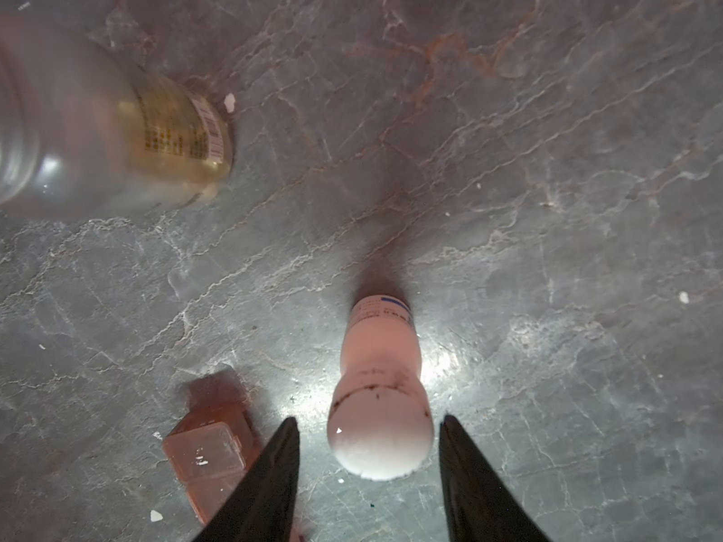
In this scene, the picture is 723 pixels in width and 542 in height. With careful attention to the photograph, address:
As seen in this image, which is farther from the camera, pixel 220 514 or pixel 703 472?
pixel 703 472

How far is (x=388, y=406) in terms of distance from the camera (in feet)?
0.287

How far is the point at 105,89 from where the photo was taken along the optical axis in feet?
0.263

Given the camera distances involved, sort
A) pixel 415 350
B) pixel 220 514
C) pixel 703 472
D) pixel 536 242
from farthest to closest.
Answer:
pixel 703 472 → pixel 536 242 → pixel 415 350 → pixel 220 514

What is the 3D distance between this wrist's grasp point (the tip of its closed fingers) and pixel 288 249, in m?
0.091

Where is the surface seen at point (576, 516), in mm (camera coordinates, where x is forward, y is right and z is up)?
(181, 127, -136)

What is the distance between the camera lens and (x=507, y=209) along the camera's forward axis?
0.142 m

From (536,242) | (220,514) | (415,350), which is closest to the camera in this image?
(220,514)

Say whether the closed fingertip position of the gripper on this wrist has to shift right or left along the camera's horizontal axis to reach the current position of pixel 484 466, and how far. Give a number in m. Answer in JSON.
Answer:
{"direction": "right", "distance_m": 0.029}

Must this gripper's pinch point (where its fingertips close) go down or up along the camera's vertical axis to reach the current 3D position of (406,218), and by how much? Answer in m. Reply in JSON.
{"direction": "up", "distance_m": 0.072}

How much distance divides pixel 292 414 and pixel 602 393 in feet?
0.556

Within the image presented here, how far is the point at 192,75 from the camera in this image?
0.453ft

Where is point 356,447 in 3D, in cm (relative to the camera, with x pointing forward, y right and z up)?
(9.2, -0.1, -4.9)

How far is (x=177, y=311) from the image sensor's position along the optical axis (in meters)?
0.167

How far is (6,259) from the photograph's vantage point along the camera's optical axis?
167 millimetres

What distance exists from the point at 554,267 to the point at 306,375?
0.455 ft

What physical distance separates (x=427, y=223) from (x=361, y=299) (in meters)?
0.049

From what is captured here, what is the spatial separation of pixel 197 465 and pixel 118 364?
0.072 meters

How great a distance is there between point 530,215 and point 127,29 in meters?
0.200

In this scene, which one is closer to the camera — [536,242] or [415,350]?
[415,350]

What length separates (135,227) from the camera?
158mm

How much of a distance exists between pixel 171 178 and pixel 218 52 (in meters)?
0.067

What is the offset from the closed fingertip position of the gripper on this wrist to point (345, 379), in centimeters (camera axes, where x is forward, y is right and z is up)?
(0.3, -0.5, 1.6)

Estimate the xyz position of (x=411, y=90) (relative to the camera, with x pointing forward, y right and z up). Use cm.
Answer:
(13.3, 2.2, 7.5)

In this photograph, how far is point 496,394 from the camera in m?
0.166

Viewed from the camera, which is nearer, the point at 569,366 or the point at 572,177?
the point at 572,177

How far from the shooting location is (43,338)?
177 mm
